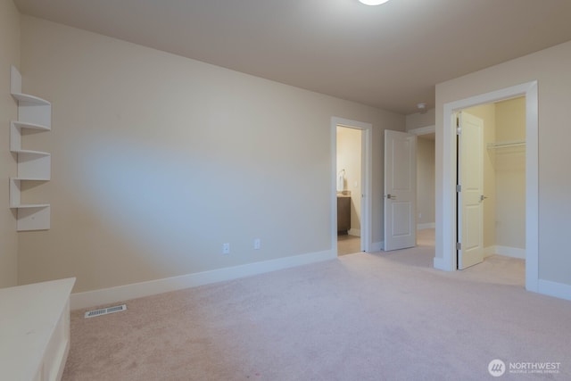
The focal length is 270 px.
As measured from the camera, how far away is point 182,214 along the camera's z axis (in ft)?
9.28

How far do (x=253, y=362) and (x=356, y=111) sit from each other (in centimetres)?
379

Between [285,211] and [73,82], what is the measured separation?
2.51 metres

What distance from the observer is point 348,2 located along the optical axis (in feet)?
6.49

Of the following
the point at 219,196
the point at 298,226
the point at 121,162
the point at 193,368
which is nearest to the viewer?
the point at 193,368

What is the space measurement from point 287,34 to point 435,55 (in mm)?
1564

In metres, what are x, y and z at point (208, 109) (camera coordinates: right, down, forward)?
(-0.85, -0.90, 2.98)

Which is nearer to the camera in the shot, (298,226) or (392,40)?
(392,40)

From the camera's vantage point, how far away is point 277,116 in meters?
3.48

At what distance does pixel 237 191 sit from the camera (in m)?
3.19

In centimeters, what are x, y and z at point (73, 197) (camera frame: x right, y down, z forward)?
(-183, 6, 233)

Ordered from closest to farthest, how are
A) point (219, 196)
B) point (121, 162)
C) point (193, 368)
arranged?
point (193, 368), point (121, 162), point (219, 196)

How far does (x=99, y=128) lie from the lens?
2.44m

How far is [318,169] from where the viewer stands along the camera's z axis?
3.87m

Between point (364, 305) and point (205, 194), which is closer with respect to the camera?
point (364, 305)

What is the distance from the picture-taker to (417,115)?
4871mm

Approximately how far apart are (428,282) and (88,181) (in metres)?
3.55

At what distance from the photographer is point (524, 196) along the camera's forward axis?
13.1ft

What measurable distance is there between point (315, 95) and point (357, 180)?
8.96 feet

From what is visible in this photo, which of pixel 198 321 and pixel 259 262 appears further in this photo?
pixel 259 262

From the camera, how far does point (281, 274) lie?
327cm

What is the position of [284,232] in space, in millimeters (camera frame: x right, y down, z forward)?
(-18, 552, 3547)

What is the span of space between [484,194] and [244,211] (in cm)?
365
